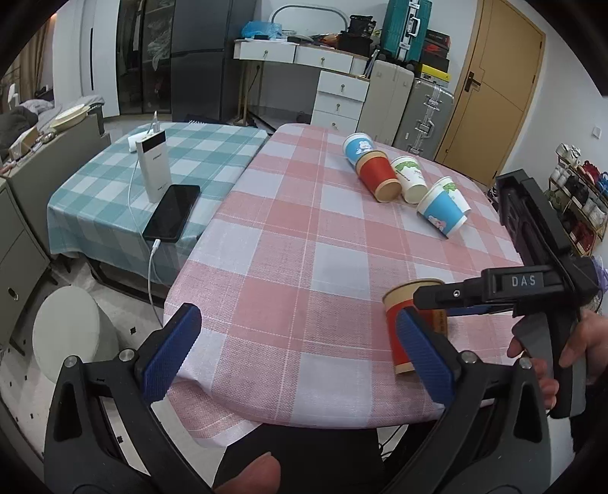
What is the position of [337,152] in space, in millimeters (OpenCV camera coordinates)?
(102, -227, 574)

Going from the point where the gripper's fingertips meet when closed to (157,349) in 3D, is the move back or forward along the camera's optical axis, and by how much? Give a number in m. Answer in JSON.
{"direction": "back", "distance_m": 0.063}

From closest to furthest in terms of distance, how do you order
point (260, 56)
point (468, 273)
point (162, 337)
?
point (162, 337) < point (468, 273) < point (260, 56)

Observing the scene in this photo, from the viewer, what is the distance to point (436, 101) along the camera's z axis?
1294 millimetres

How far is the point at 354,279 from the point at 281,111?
2281mm

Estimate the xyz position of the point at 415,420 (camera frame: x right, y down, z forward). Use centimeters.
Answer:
(13.1, 20.2, 17.6)

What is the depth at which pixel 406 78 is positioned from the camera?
4.175ft

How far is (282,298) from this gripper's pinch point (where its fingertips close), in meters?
0.14

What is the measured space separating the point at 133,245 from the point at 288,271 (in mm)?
400

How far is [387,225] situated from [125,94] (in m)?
3.18

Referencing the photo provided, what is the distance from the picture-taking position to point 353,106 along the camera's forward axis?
5.140 ft

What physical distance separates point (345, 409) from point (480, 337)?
0.24 m

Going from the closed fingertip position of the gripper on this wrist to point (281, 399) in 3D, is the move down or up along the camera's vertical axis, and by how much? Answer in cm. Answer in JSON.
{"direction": "down", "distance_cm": 11.5}

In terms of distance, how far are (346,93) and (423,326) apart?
1.85m

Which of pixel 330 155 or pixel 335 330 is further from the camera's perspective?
pixel 330 155

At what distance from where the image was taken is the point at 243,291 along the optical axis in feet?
0.85

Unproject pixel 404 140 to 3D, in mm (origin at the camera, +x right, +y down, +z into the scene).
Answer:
(839, -783, 1604)

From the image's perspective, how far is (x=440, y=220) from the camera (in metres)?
0.39

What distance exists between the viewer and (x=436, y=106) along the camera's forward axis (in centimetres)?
132.1

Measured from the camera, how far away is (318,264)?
305 mm

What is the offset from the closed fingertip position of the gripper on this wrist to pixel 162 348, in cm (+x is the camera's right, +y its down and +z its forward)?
(-5.0, 0.6, -6.1)

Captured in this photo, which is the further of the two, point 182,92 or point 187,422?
point 182,92

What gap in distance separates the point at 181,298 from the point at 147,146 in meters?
0.35

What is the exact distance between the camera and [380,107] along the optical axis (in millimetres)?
1499

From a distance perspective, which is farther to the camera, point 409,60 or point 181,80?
point 181,80

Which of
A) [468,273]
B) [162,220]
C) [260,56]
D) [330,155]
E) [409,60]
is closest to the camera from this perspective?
[468,273]

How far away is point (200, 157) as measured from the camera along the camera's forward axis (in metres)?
0.64
